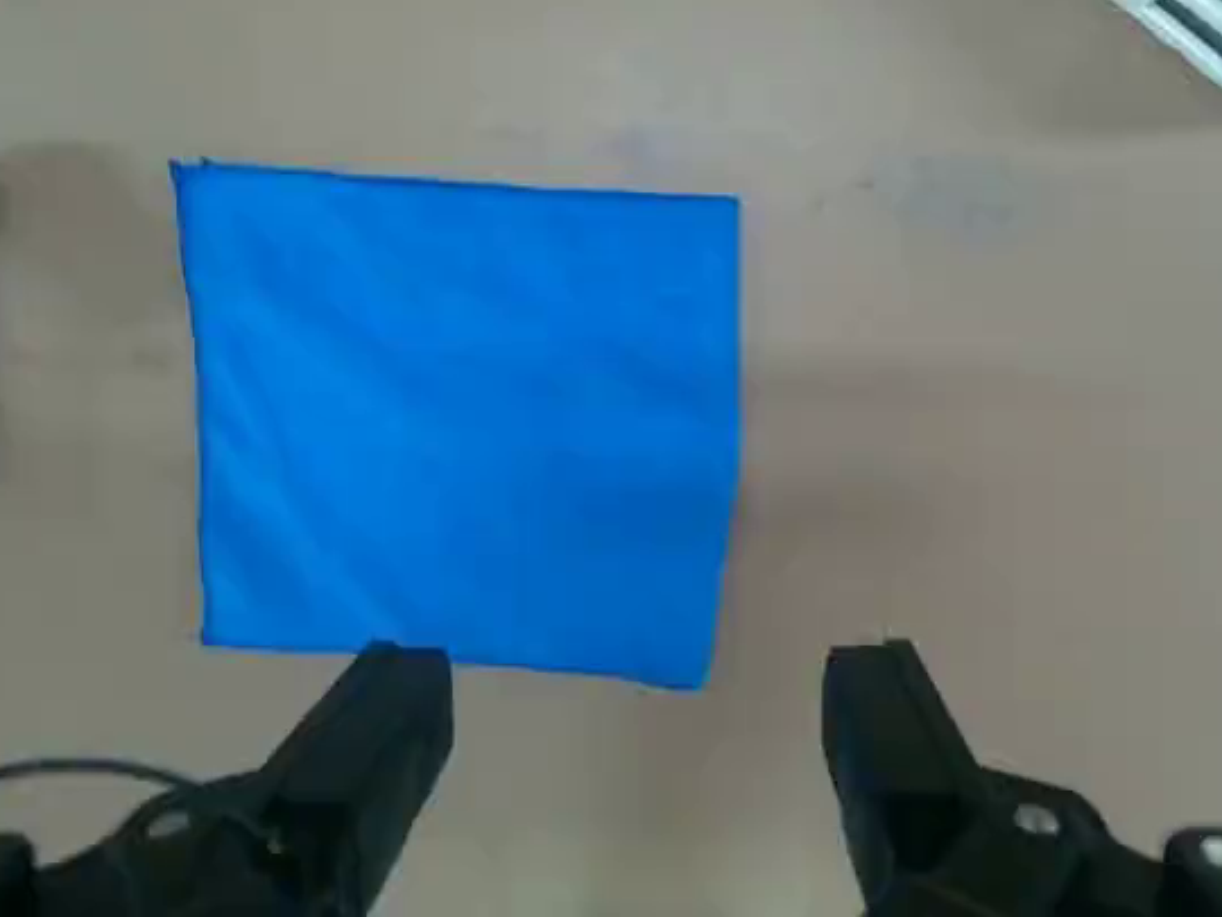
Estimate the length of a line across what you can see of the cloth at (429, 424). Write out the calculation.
Physical size: about 37.8 cm
Endpoints: (199, 409), (739, 445)
Size in the image = sqrt((739 - 199)^2 + (445 - 409)^2) = 541 px
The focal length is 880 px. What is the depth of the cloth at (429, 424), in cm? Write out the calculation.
Depth = focal length * physical size / size in the image = 880 * 37.8 / 541 = 61.5 cm
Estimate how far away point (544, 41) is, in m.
0.569
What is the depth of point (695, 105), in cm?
57.7
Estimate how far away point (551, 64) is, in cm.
57.2
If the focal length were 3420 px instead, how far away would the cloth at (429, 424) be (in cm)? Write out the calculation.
Depth = focal length * physical size / size in the image = 3420 * 37.8 / 541 = 239.0 cm
